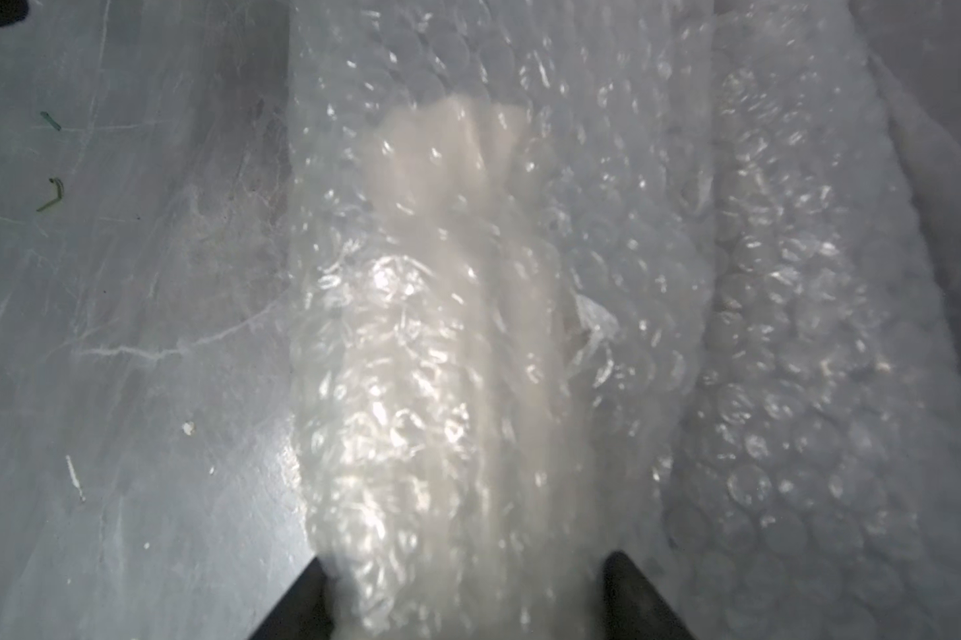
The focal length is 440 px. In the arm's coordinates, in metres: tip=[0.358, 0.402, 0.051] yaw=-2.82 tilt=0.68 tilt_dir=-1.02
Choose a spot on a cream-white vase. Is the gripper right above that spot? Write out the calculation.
Cream-white vase: pixel (462, 229)
Where the gripper would land: (477, 538)
Gap right in the picture ≈ 0.006 m (as if seen from straight overhead; perspective puts the point's pixel left of the landing spot)
Gap up in the picture ≈ 0.063 m
Picture right, in the arm's axes = (cos(yaw), sin(yaw)) = (cos(-2.82), sin(-2.82)) = (-0.949, -0.316)
Picture up, in the arm's axes = (-sin(yaw), cos(yaw)) = (0.316, -0.949)
Move = gap right * picture right + gap up * picture up = 0.006 * (-0.949, -0.316) + 0.063 * (0.316, -0.949) = (0.014, -0.062) m
New position = tip + move = (0.358, 0.402) + (0.014, -0.062) = (0.372, 0.340) m
Length of the move = sqrt(0.014^2 + (-0.062)^2) = 0.064 m
Lined up (within 0.02 m)? 0.064 >= 0.02, so no
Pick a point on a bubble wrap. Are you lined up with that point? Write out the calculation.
Bubble wrap: pixel (762, 285)
Where the gripper would land: (477, 538)
Gap right in the picture ≈ 0.080 m
Gap up in the picture ≈ 0.067 m
Picture right, in the arm's axes = (cos(yaw), sin(yaw)) = (cos(-2.82), sin(-2.82)) = (-0.949, -0.316)
Picture up, in the arm's axes = (-sin(yaw), cos(yaw)) = (0.316, -0.949)
Move = gap right * picture right + gap up * picture up = 0.080 * (-0.949, -0.316) + 0.067 * (0.316, -0.949) = (-0.055, -0.089) m
New position = tip + move = (0.358, 0.402) + (-0.055, -0.089) = (0.303, 0.313) m
Length of the move = sqrt((-0.055)^2 + (-0.089)^2) = 0.105 m
Lined up (within 0.02 m)? 0.105 >= 0.02, so no
